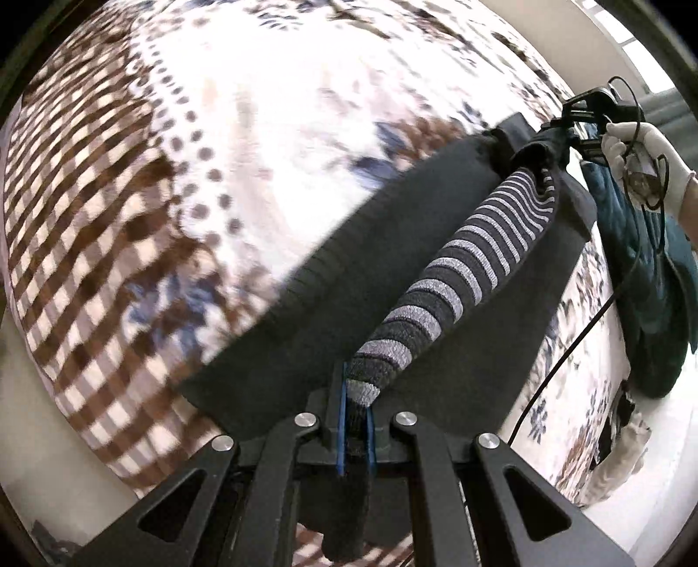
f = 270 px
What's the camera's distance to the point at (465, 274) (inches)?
4.8 inches

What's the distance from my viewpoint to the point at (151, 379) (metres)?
0.111 metres

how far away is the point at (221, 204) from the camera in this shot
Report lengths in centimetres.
14.0 centimetres

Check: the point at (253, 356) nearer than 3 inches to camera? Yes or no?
No

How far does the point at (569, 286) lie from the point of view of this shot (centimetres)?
31.4 centimetres

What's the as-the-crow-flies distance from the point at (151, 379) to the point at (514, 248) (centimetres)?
21.6 centimetres

